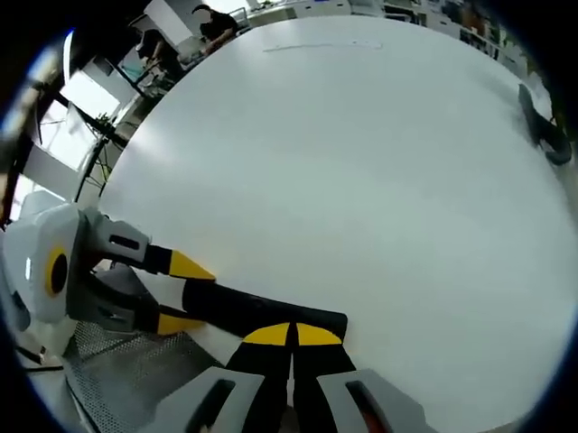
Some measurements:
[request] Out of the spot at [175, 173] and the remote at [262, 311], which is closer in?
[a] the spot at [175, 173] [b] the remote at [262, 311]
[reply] [b] the remote at [262, 311]
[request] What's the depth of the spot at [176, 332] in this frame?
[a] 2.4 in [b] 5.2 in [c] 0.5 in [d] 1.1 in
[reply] [b] 5.2 in
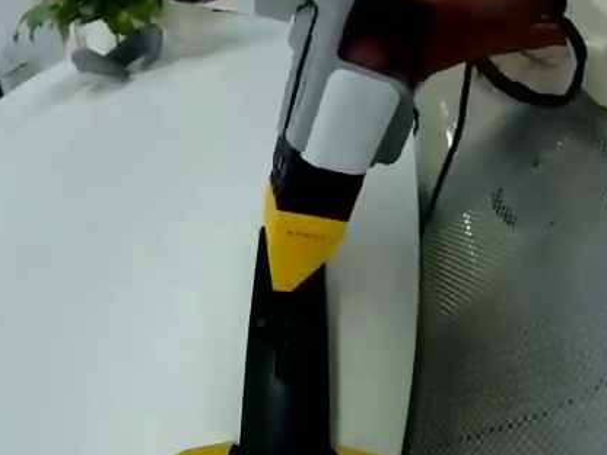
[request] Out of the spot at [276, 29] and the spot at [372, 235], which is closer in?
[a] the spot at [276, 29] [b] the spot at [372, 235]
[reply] [b] the spot at [372, 235]
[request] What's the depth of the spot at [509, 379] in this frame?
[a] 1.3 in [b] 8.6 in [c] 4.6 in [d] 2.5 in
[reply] [c] 4.6 in
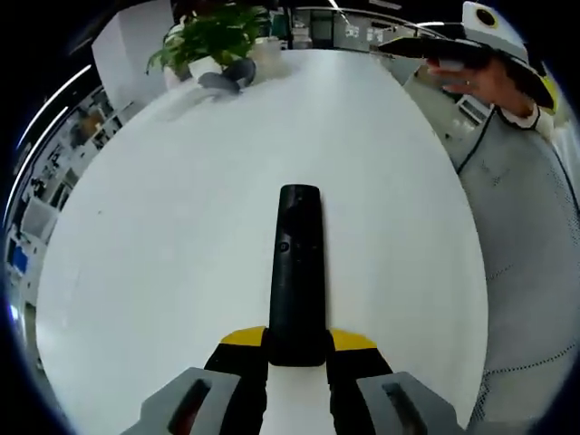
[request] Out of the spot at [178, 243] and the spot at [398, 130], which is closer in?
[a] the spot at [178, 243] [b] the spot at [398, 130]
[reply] [a] the spot at [178, 243]
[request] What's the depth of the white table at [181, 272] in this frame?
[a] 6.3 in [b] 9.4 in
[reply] [a] 6.3 in
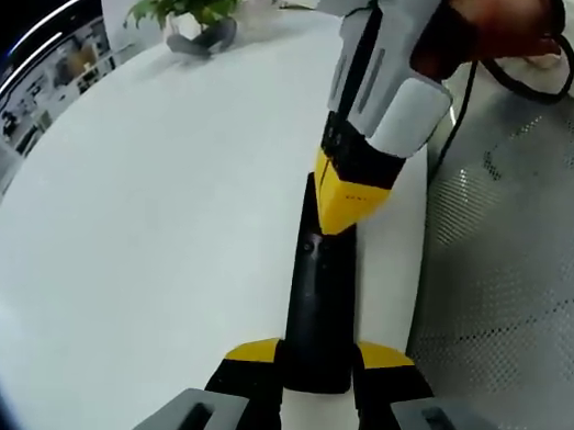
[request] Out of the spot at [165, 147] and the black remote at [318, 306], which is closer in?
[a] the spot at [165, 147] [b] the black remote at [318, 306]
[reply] [b] the black remote at [318, 306]
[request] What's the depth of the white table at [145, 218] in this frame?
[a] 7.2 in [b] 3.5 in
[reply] [a] 7.2 in
